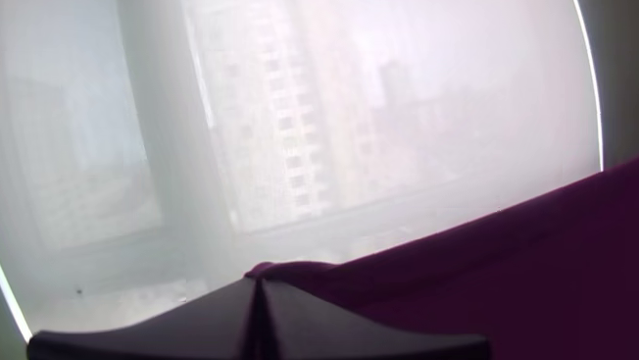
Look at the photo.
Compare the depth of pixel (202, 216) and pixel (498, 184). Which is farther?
pixel (498, 184)
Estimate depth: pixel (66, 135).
~52.8 cm
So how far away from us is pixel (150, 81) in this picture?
~56.2 cm
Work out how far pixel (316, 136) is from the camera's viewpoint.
~65.4 cm
